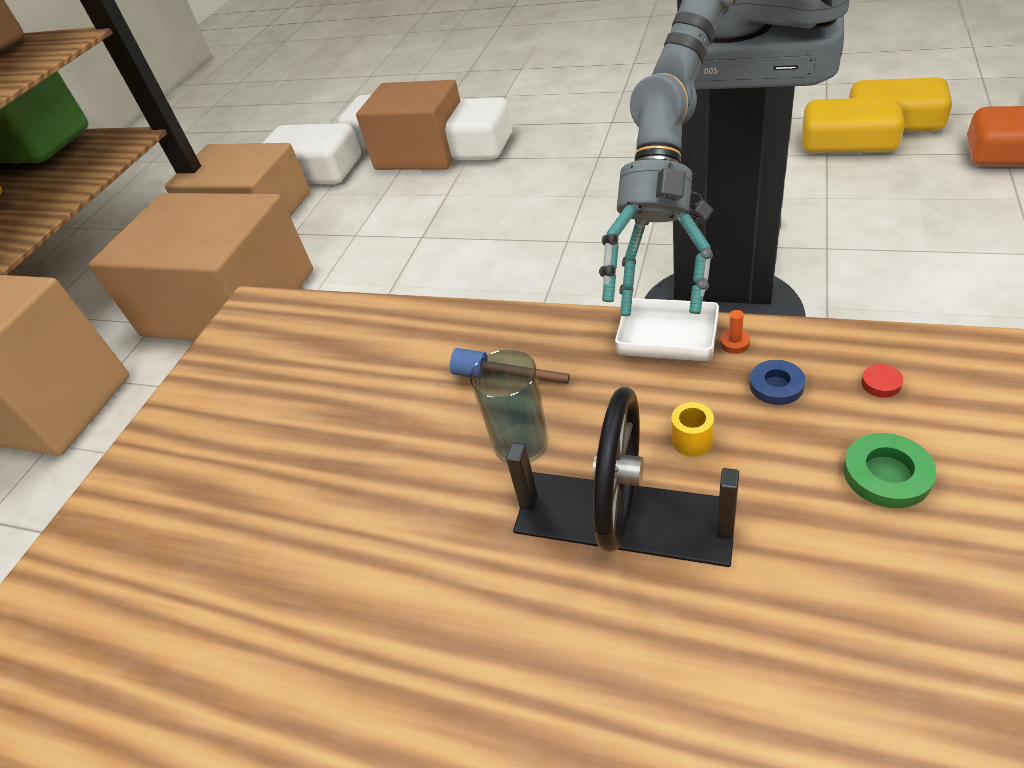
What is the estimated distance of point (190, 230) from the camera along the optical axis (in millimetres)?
2558

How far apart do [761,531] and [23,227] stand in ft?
8.958

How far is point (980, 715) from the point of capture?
28.77 inches

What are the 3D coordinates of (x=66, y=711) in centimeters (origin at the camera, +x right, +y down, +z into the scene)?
(-55.2, 40.6, 90.2)

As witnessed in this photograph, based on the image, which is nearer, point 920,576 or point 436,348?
point 920,576

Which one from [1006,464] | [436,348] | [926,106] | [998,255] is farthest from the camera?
[926,106]

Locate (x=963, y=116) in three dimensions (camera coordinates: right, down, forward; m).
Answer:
(1.772, -1.050, 2.856)

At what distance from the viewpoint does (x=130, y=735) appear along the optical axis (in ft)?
2.844

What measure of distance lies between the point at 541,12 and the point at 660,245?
2498mm

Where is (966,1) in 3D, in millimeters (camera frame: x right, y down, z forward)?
(2205, -1856, 3532)

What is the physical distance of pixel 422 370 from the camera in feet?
4.005

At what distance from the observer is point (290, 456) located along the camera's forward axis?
3.727ft

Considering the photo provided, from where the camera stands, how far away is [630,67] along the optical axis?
3.657m

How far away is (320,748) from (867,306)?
203.2 centimetres

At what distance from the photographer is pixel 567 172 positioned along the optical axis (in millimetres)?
3068

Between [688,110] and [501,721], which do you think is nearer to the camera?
[501,721]

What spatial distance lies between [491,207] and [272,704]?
2396mm

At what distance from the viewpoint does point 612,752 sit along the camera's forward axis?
0.765 meters

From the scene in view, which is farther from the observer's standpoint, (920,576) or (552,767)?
(920,576)

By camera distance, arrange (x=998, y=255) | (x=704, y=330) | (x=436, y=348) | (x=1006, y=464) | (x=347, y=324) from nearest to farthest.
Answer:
(x=1006, y=464)
(x=704, y=330)
(x=436, y=348)
(x=347, y=324)
(x=998, y=255)

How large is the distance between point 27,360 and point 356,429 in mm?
1650

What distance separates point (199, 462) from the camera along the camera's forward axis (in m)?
1.161

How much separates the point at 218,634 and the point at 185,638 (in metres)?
0.045
